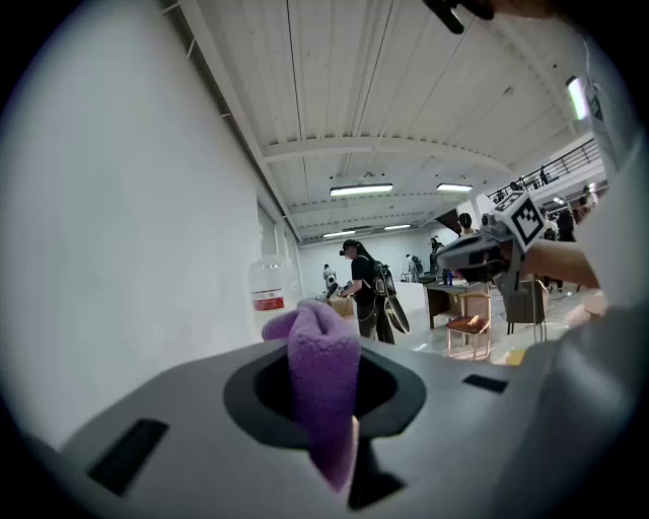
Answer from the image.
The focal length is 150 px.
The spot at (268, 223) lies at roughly 10 feet from the camera.
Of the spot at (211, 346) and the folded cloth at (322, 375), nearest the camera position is the folded cloth at (322, 375).
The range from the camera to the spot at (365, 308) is 6 feet.
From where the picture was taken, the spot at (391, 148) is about 6 feet away.
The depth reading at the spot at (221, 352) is 2 feet.
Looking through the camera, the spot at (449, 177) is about 9 feet away.
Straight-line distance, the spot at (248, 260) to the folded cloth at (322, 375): 5 feet.
